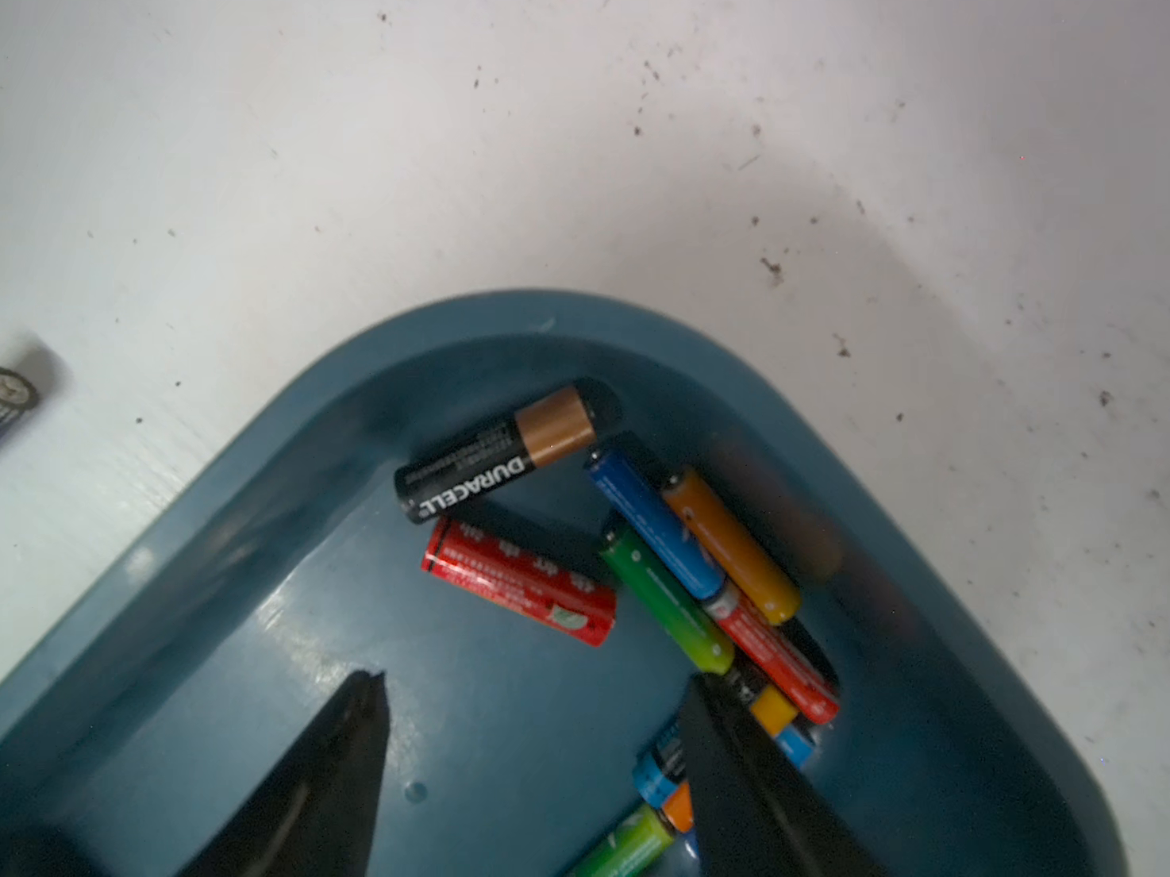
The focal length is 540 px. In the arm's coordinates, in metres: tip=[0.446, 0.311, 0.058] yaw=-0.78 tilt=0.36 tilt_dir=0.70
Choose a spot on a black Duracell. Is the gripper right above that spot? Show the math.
Black Duracell: pixel (501, 452)
Spot straight below the gripper: (518, 605)
Offset right in the picture ≈ -0.004 m
Offset up in the picture ≈ 0.035 m
Picture right, in the arm's axes = (cos(yaw), sin(yaw)) = (cos(-0.78), sin(-0.78)) = (0.711, -0.703)
Picture up, in the arm's axes = (-sin(yaw), cos(yaw)) = (0.703, 0.711)
Move = offset right × picture right + offset up × picture up = -0.004 × (0.711, -0.703) + 0.035 × (0.703, 0.711) = (0.022, 0.028) m
Goal = tip + move = (0.446, 0.311) + (0.022, 0.028) = (0.468, 0.339) m
Length of the move = √(0.022² + 0.028²) = 0.036 m
Lined up (within 0.02 m)? 0.036 ≥ 0.02, so no
